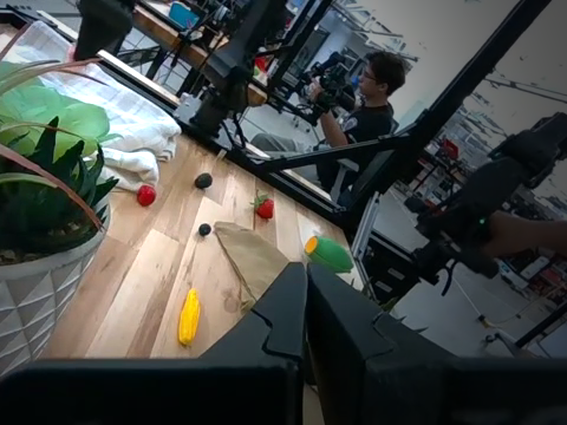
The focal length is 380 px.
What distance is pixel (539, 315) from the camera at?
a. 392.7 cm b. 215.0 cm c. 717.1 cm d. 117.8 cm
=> a. 392.7 cm
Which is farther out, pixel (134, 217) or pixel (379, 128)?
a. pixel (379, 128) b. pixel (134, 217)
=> a. pixel (379, 128)
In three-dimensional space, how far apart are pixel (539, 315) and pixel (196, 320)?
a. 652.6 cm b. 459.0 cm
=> b. 459.0 cm
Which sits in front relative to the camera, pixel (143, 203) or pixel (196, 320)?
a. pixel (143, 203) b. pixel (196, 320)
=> b. pixel (196, 320)
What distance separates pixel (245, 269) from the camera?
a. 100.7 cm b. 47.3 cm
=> b. 47.3 cm
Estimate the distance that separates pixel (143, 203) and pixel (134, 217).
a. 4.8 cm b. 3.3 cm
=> b. 3.3 cm
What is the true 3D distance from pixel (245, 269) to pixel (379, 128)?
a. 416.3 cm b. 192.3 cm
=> b. 192.3 cm
